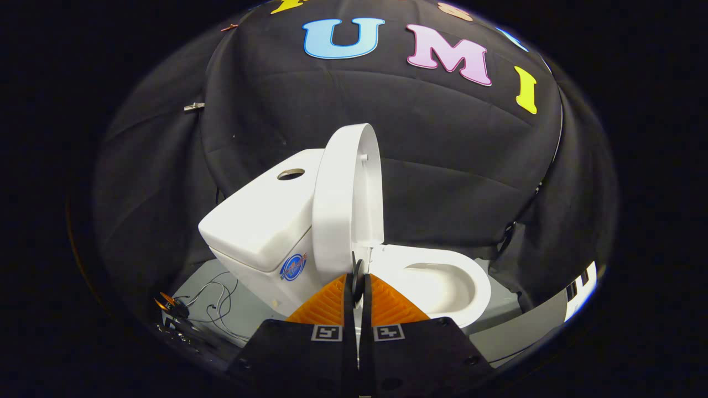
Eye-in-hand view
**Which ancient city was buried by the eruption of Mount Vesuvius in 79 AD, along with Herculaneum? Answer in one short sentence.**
The city of Pompeii was buried by the eruption.

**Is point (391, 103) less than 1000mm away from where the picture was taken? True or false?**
true

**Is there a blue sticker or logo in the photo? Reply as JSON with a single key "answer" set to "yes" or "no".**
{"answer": "yes"}

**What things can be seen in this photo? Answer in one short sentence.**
There is a white toilet with its lid up, a gripper with orange fingers, colourful letters on black cloth, and some cables on the floor.

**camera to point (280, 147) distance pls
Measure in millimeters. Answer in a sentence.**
In camera coordinates, point (280, 147) has a depth of 785mm.

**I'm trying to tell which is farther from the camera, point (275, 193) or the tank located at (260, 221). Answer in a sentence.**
Comparing point (275, 193) with the tank located at (260, 221), the object at greater depth is point (275, 193).

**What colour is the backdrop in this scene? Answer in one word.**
Black

